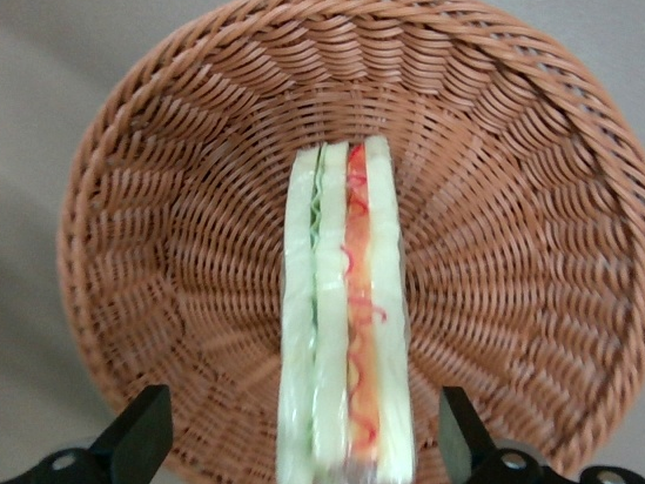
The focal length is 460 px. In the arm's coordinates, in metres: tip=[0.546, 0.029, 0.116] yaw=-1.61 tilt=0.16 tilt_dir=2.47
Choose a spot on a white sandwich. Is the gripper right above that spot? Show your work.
White sandwich: pixel (345, 324)
Where the gripper would land: (311, 384)
Error right in the picture: about 0.011 m
Error up in the picture: about 0.016 m
Picture right, in the arm's axes = (cos(yaw), sin(yaw)) = (cos(-1.61), sin(-1.61)) = (-0.039, -0.999)
Picture up, in the arm's axes = (-sin(yaw), cos(yaw)) = (0.999, -0.039)
Move = error right * picture right + error up * picture up = 0.011 * (-0.039, -0.999) + 0.016 * (0.999, -0.039) = (0.016, -0.012) m
Goal = tip + move = (0.546, 0.029) + (0.016, -0.012) = (0.562, 0.017) m
Distance to move = sqrt(0.016^2 + (-0.012)^2) = 0.02000 m
Lined up (within 0.02 m)? 0.02000 >= 0.02, so no
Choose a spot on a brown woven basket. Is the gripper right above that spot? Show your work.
Brown woven basket: pixel (528, 193)
Where the gripper would land: (311, 384)
Error right in the picture: about 0.099 m
Error up in the picture: about 0.054 m
Picture right, in the arm's axes = (cos(yaw), sin(yaw)) = (cos(-1.61), sin(-1.61)) = (-0.039, -0.999)
Picture up, in the arm's axes = (-sin(yaw), cos(yaw)) = (0.999, -0.039)
Move = error right * picture right + error up * picture up = 0.099 * (-0.039, -0.999) + 0.054 * (0.999, -0.039) = (0.050, -0.101) m
Goal = tip + move = (0.546, 0.029) + (0.050, -0.101) = (0.596, -0.072) m
Distance to move = sqrt(0.050^2 + (-0.101)^2) = 0.113 m
Lined up (within 0.02 m)? 0.113 >= 0.02, so no
